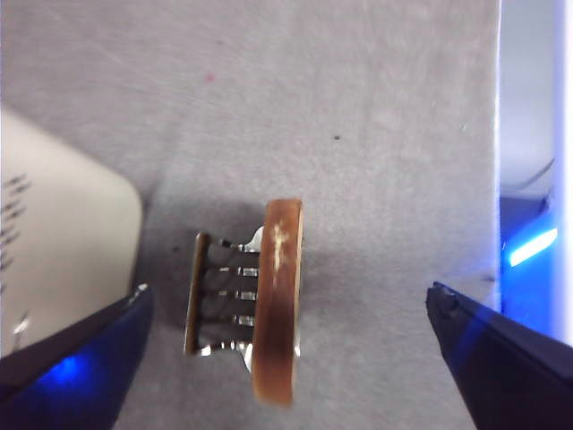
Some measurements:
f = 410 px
Relative to the camera, the surface at (150, 339) sits at a depth of 13.2in.
From the viewpoint of this photo, the surface at (89, 114) is 15.4in away.
The depth of the surface at (426, 162) is 13.0in.
In the real scene, the surface at (429, 51) and the surface at (128, 380) are separated by 13.7in, point to point.
In camera coordinates, the surface at (301, 49) has a depth of 14.6in.
